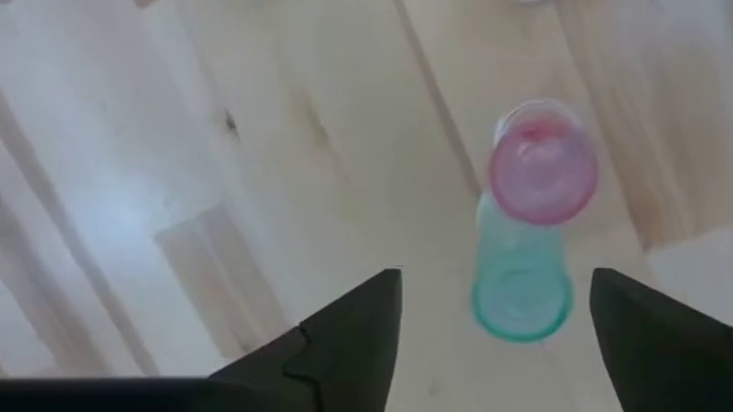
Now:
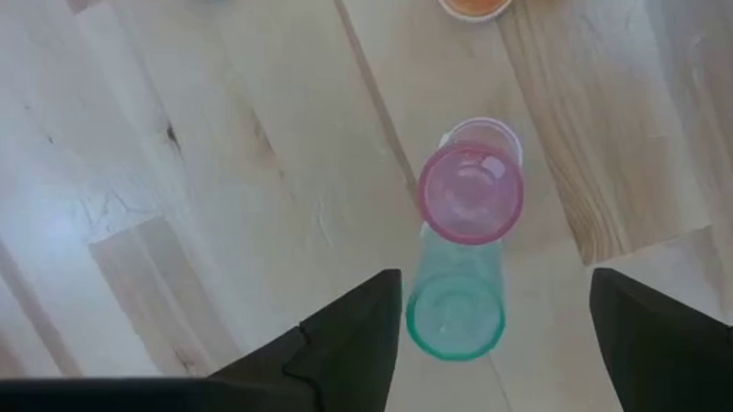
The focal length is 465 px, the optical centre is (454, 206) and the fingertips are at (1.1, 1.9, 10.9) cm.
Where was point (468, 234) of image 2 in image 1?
[542, 213]
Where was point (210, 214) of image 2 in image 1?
[268, 203]
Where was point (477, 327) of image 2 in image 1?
[540, 308]
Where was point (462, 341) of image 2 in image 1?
[526, 322]
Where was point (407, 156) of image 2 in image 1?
[463, 140]
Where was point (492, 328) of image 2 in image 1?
[557, 309]
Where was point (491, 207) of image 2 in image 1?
[561, 187]
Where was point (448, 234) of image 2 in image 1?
[520, 214]
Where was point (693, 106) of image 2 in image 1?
out of view
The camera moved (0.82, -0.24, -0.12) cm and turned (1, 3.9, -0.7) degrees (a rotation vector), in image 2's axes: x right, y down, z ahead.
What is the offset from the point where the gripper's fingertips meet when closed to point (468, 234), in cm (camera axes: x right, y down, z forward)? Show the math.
Same point in image 1: (542, 213)
Lens distortion: small
With the camera's turn undone = (542, 213) rotated by (-1, -3.9, 0.7) degrees = (509, 222)
Parallax in x = 509 - 468 = 41 px
Pixels from centre = 509 - 454 = 55 px
Depth = (focal length * move right - pixels from centre * move ahead) / parallax = (465 * 0.82 - 55 * (-0.12)) / 41 = (381.3 - (-6.6)) / 41 = 387.9 / 41 = 9.5 cm
Right of the camera = (x - centre x) * depth / focal length = (468 - 454) * 9.5 / 465 = 0.3 cm
Down from the camera = (y - centre y) * depth / focal length = (234 - 206) * 9.5 / 465 = 0.6 cm
Offset = (right, down, depth) - fingertips = (0.3, 0.6, 9.5) - (1.1, 1.9, 10.9) = (-0.8, -1.3, -1.4) cm
Between the fingers? maybe
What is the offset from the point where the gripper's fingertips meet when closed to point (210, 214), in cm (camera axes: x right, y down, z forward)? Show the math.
Same point in image 1: (268, 203)
Lens distortion: small
With the camera's turn undone = (268, 203) rotated by (-1, -3.9, 0.7) degrees = (230, 209)
Parallax in x = 230 - 210 = 20 px
Pixels from centre = 230 - 454 = -224 px
Depth = (focal length * move right - pixels from centre * move ahead) / parallax = (465 * 0.82 - (-224) * (-0.12)) / 20 = (381.3 - 26.88) / 20 = 354.42 / 20 = 17.7 cm
Right of the camera = (x - centre x) * depth / focal length = (210 - 454) * 17.7 / 465 = -9.3 cm
Down from the camera = (y - centre y) * depth / focal length = (214 - 206) * 17.7 / 465 = 0.3 cm
Offset = (right, down, depth) - fingertips = (-9.3, 0.3, 17.7) - (1.1, 1.9, 10.9) = (-10.4, -1.6, 6.8) cm
Between the fingers? no
